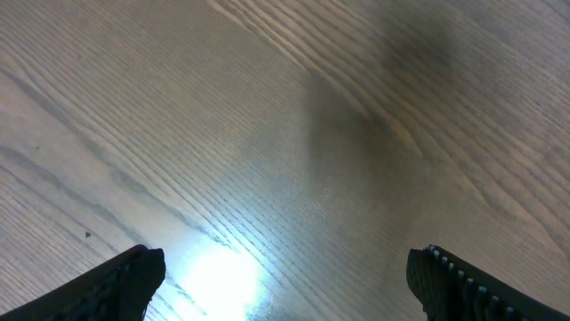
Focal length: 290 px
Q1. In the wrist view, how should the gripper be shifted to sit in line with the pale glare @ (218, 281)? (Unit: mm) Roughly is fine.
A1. 66 left, 156 down

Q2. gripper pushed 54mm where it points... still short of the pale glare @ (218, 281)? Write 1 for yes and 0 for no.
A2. 1

